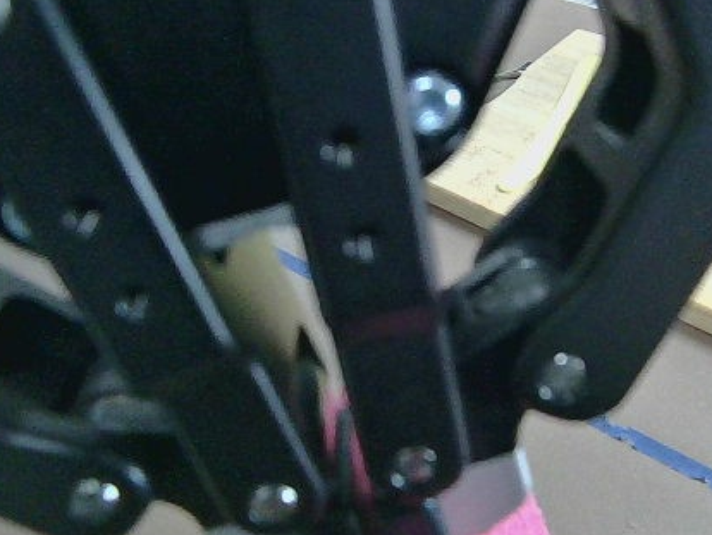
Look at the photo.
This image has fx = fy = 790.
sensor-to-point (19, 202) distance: 0.074 meters
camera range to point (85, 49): 0.069 meters
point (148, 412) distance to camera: 0.092 meters
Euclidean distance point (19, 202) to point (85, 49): 0.015 meters
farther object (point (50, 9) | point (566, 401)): Point (566, 401)
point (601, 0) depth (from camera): 0.081 meters
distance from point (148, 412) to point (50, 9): 0.046 meters
